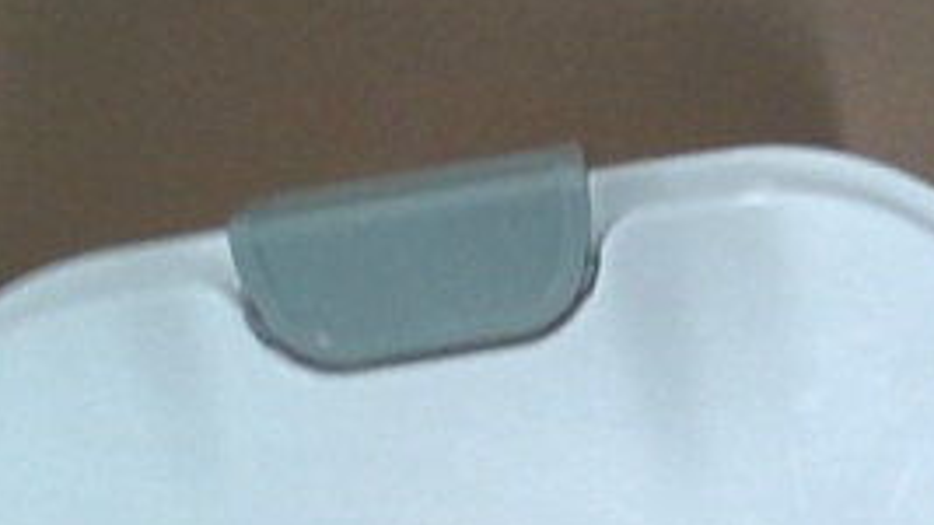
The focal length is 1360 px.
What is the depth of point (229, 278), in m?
0.242
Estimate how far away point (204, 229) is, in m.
0.395
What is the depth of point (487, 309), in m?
0.240
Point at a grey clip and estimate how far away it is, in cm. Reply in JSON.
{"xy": [407, 267], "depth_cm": 23.9}
